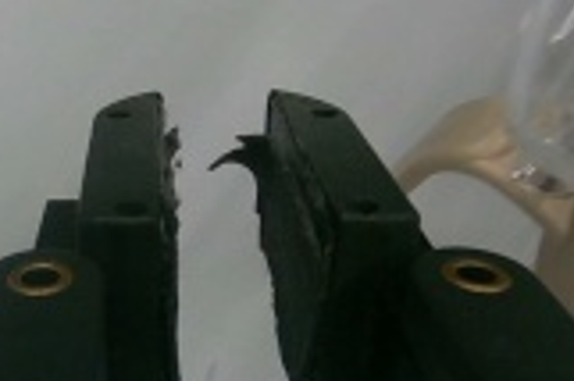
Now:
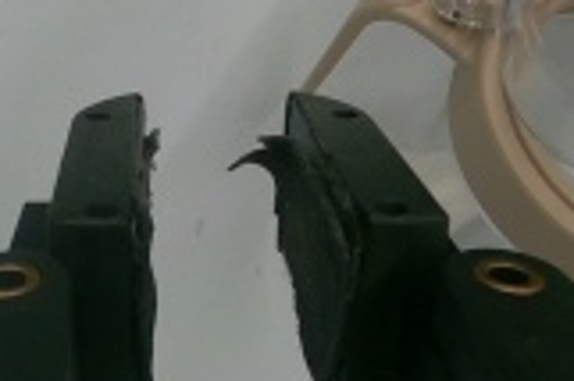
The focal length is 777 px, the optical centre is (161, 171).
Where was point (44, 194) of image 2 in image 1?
hidden
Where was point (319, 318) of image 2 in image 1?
on the gripper
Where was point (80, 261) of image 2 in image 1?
on the gripper
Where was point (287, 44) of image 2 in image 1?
hidden
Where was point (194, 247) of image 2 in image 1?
out of view
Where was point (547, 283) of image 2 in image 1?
on the gripper
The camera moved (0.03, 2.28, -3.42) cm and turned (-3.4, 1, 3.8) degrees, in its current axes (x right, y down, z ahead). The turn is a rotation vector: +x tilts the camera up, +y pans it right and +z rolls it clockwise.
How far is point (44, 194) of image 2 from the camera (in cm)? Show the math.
Match in image 1: hidden, so can't triangulate
Estimated depth ≈ 23.8 cm
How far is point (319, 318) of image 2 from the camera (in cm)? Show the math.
Match in image 1: it moves with the camera, so can't triangulate
Estimated depth ≈ 9.1 cm
